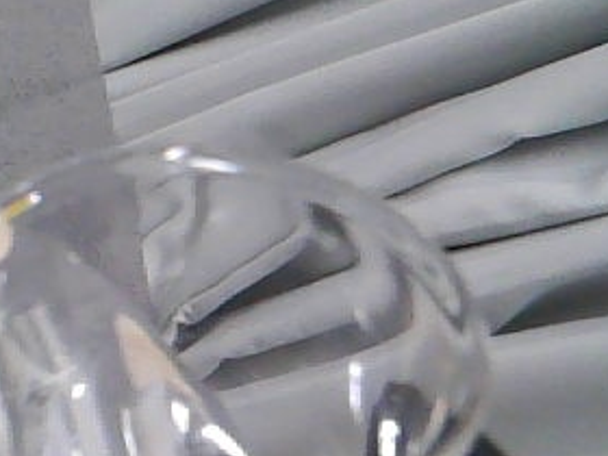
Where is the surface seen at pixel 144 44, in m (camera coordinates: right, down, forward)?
(-0.111, -0.128, 0.730)

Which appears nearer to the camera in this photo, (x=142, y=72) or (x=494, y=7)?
(x=494, y=7)

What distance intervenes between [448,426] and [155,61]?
2.138ft

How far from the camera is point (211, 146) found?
693mm

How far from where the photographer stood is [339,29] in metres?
0.676

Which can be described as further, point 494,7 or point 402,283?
point 494,7

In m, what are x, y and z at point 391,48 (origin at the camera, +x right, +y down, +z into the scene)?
(0.054, -0.110, 0.657)

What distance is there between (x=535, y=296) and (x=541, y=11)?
165 mm

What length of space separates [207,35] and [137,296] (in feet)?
1.921

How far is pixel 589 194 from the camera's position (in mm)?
618

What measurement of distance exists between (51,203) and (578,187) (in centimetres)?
48.8

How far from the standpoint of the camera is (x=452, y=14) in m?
0.658

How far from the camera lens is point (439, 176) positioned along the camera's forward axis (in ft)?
2.107

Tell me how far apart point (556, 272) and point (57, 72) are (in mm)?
321

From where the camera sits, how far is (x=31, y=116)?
0.603 meters

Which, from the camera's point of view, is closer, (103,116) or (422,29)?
(422,29)

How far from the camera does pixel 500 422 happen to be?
2.106 feet

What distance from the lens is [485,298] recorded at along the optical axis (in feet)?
2.061

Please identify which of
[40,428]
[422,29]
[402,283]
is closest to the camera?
[40,428]

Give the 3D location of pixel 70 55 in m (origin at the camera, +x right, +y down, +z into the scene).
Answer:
(-0.152, -0.113, 0.679)

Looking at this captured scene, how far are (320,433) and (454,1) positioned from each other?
54.3 centimetres

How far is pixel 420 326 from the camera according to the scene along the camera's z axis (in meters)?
0.184

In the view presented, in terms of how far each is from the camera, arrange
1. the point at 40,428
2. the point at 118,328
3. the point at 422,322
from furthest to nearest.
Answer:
the point at 422,322 → the point at 118,328 → the point at 40,428
